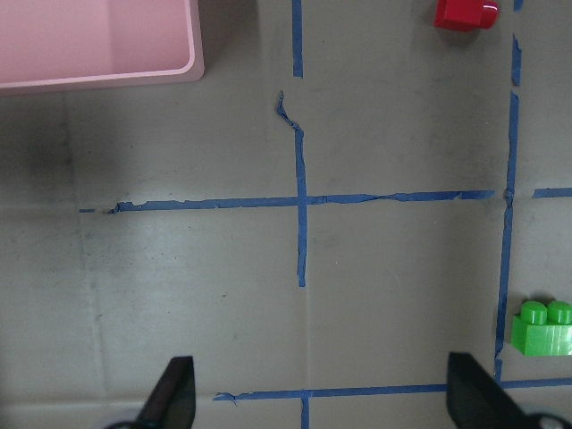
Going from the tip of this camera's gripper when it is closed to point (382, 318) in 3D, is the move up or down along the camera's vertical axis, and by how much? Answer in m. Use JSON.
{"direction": "down", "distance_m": 0.065}

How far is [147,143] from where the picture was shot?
45.2 centimetres

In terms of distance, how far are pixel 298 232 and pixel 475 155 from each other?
217 mm

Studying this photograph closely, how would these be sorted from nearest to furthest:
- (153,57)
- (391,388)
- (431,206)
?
(153,57), (431,206), (391,388)

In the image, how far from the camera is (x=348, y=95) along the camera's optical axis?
0.448 metres

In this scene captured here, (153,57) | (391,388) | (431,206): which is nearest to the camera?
(153,57)

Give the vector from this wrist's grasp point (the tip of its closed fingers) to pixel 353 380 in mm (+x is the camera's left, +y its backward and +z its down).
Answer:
(-69, -351, 145)

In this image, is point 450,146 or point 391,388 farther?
point 391,388

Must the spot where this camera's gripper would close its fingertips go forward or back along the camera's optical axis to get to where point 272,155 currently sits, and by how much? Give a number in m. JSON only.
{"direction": "forward", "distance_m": 0.297}

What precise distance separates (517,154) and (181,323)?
431mm

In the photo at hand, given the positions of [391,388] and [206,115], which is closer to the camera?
[206,115]

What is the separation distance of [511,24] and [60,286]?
0.577 metres

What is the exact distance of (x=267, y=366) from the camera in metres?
0.505

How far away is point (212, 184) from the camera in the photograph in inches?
18.19

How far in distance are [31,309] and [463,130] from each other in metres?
0.534

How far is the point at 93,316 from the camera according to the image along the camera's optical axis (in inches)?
19.18

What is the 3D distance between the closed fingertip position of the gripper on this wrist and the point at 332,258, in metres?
0.324

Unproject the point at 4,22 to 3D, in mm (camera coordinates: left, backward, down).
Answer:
(291, -423, -199)

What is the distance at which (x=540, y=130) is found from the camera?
459 mm

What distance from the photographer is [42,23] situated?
42.4 cm

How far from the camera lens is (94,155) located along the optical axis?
0.452 m

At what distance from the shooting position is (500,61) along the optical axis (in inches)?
17.50

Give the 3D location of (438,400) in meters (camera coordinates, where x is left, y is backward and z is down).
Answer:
(-0.190, -0.520, 0.233)

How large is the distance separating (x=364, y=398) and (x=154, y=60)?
0.463 meters

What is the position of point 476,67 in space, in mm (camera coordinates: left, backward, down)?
(-204, -445, -160)

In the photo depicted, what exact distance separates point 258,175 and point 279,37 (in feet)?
0.479

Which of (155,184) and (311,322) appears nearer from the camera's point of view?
(155,184)
